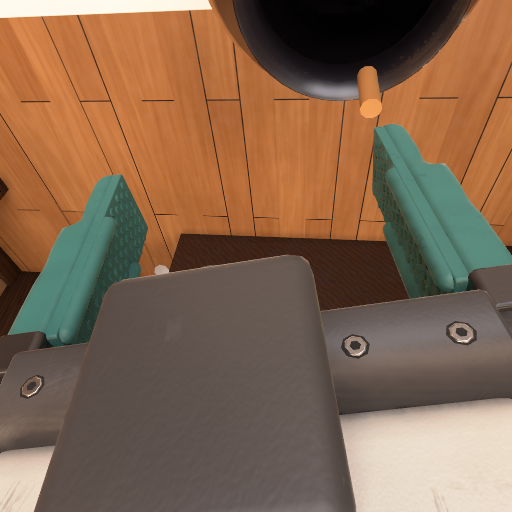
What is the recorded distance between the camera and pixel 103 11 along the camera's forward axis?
0.564 m

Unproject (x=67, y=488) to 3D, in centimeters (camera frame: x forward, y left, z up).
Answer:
(3.9, 1.9, -2.3)

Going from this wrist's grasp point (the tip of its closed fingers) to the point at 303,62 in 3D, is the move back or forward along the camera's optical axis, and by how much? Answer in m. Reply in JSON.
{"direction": "forward", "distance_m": 0.194}

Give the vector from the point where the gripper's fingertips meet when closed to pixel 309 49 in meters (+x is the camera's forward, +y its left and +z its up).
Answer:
(0.334, -0.069, 0.228)

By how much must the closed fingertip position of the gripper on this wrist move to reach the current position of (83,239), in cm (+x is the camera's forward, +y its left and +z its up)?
(-3.3, 5.2, -2.4)

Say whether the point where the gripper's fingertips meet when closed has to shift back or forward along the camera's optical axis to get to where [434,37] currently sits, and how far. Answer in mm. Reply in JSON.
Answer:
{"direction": "forward", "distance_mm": 144}

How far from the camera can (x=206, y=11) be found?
1.265 m

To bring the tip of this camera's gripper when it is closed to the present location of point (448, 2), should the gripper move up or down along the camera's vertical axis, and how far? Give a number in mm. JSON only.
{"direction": "up", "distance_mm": 154}

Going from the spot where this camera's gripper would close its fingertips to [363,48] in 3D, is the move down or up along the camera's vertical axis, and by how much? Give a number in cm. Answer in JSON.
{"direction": "up", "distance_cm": 22.4}

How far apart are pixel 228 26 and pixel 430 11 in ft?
0.594

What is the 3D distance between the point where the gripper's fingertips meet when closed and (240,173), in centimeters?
164.7

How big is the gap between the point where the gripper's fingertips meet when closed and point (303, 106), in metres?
1.438

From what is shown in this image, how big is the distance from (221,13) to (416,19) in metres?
0.231

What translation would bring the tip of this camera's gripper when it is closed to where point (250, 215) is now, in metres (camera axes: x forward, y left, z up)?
(1.811, 0.025, 0.173)

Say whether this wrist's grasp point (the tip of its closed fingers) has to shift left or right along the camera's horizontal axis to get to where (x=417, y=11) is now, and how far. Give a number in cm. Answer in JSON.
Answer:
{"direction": "right", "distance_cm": 18.6}

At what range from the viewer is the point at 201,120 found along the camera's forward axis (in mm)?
1578

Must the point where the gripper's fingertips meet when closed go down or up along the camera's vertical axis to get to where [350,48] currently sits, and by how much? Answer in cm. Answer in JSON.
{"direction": "up", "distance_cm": 22.8}

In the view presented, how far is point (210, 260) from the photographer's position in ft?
6.563

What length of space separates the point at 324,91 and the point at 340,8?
9.95 inches

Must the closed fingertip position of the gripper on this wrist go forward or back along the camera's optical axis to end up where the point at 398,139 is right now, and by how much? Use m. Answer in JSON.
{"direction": "back", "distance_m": 0.025}
